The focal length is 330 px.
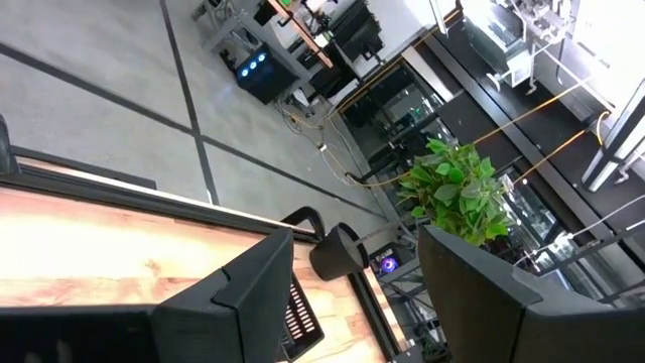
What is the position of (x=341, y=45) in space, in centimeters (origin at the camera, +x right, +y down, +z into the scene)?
(18.4, -166.6, 390.5)

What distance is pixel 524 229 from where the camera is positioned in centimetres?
415.9

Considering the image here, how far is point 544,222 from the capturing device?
4099 mm

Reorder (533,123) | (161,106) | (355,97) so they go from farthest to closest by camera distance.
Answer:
(355,97), (533,123), (161,106)

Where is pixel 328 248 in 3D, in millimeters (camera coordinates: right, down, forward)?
(5, 139, 713)

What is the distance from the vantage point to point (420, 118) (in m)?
4.70

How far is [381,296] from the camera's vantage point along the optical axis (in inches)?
36.39

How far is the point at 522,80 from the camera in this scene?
14.201 ft

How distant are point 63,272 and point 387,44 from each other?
15.893 ft

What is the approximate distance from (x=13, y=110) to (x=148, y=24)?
164.0cm

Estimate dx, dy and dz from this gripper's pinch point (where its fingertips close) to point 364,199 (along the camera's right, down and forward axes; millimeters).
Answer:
(546, 188, 4615)

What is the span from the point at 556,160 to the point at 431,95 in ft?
5.94

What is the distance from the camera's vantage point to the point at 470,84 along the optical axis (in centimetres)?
454.3

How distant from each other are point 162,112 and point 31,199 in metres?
1.95

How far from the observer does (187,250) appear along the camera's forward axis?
0.46 m

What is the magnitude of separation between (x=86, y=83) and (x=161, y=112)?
1.443 feet

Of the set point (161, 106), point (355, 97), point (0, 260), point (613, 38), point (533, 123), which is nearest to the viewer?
point (0, 260)

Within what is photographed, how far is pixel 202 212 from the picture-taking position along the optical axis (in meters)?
0.51

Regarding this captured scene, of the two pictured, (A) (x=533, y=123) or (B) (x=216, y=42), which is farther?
(A) (x=533, y=123)

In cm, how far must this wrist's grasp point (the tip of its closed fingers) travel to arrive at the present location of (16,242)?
35.8

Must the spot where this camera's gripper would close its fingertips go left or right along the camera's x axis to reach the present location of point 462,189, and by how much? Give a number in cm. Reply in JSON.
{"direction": "right", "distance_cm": 22.5}

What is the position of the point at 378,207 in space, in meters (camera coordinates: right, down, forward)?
(0.817, 0.348, 5.079)

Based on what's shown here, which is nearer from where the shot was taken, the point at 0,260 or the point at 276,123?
the point at 0,260

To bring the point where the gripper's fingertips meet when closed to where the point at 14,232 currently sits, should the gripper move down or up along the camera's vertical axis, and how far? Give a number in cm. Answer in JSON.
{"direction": "down", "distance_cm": 2.6}

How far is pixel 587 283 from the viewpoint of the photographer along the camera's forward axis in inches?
151.39

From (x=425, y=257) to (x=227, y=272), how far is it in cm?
5.8

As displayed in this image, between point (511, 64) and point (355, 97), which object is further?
point (355, 97)
